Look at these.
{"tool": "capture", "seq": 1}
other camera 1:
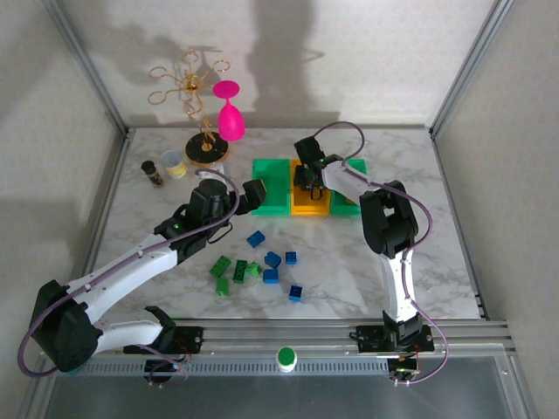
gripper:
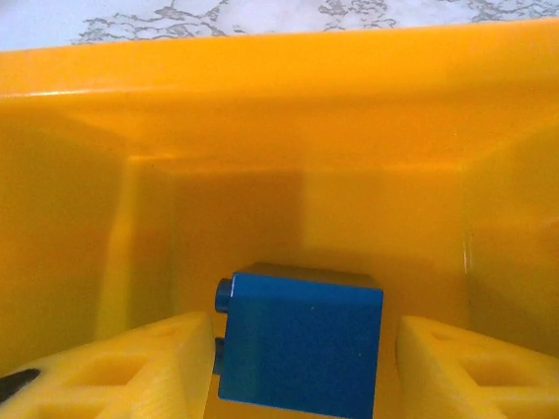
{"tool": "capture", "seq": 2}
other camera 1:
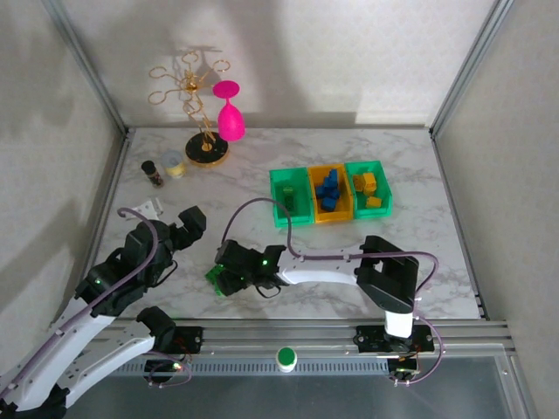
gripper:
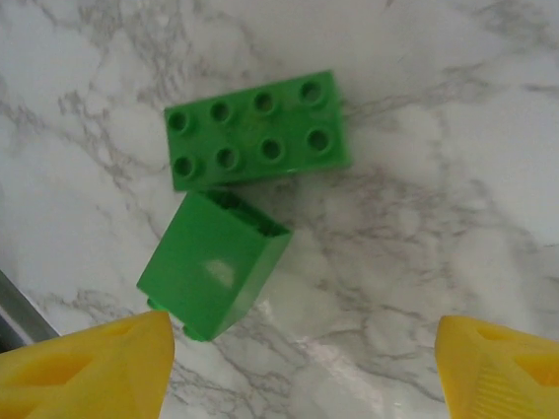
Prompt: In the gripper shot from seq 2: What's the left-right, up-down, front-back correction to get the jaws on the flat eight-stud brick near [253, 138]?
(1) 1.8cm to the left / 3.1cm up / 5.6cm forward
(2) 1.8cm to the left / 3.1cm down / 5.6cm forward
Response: 1

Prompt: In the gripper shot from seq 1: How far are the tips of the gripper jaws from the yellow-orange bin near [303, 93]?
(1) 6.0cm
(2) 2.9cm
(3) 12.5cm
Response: 1

